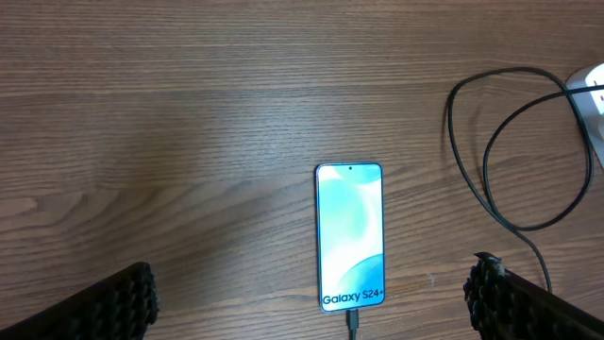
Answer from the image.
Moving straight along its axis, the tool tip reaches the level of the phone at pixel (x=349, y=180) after 8.6 inches.
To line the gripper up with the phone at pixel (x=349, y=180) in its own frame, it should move 2.0 inches to the right and 3.2 inches down.
